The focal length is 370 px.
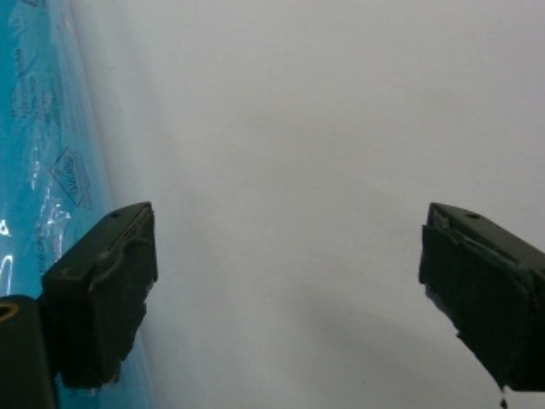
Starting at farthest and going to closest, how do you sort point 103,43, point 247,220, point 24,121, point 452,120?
point 103,43 > point 452,120 > point 247,220 > point 24,121

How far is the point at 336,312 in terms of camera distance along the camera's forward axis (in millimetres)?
150

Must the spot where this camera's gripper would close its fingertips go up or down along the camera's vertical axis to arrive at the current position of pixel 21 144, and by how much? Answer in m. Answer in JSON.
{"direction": "up", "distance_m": 0.027}

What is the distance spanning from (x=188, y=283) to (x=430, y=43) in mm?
194

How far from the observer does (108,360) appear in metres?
0.07

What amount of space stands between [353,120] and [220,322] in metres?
0.12

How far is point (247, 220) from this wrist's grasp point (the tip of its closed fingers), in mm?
59

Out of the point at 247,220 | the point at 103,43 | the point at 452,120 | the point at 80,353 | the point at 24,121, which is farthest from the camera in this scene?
the point at 103,43

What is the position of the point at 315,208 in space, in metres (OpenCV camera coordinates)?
(0.020, 0.002, 0.171)

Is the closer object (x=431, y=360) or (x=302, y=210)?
(x=431, y=360)

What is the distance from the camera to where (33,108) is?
0.13 metres

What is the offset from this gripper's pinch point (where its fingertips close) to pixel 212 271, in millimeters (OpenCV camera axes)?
(-30, 22, 46)

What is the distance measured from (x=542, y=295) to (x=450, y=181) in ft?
0.40

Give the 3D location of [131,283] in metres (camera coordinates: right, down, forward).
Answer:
(-0.030, 0.017, 0.079)

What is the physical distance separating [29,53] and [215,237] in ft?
0.35

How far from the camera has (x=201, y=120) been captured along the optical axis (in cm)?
19.8

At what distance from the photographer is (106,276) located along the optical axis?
0.222 feet

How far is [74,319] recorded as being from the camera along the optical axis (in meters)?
0.06

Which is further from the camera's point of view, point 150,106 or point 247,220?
point 150,106

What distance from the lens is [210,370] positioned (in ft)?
0.46

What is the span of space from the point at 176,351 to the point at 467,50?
0.22 metres

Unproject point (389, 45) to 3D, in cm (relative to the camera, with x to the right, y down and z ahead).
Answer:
(6.9, -9.5, 22.3)

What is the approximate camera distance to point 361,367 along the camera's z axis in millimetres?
140

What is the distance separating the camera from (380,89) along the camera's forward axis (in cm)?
20.5

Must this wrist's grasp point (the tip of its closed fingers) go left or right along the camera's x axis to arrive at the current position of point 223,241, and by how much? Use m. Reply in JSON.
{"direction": "left", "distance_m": 0.026}

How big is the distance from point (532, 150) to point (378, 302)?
11.0 cm

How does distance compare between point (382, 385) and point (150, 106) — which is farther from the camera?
point (150, 106)
